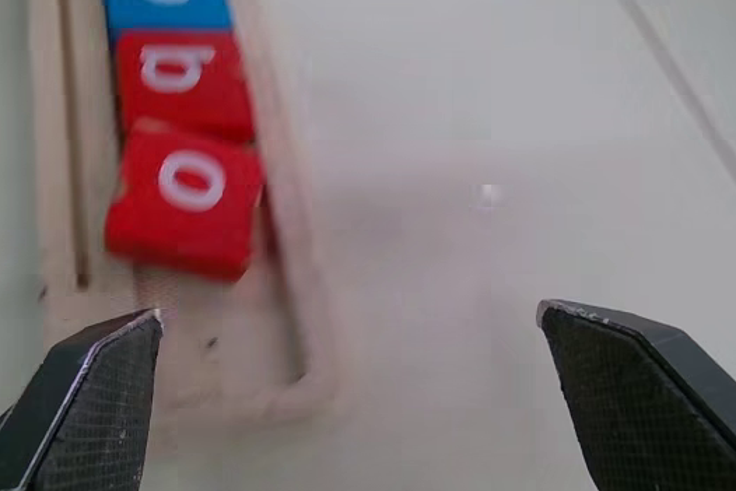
### Is more or less of the wooden tray near column 248, row 346 found on the photo's right half than on its left half?
1) less
2) more
1

### Dragging the wooden tray near column 248, row 346 to the right in the image: toward the centre or away from the centre?
1) away from the centre
2) toward the centre
2

